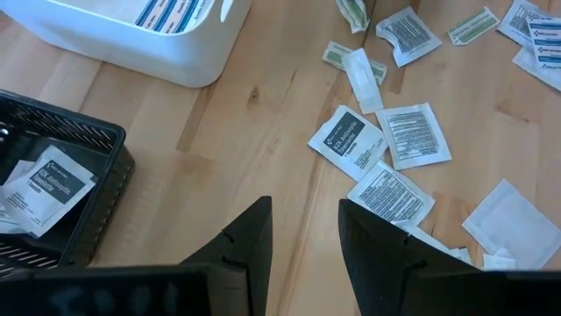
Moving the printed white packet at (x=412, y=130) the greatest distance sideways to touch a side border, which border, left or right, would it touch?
left
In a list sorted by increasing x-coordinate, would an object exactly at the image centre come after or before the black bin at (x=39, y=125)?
after
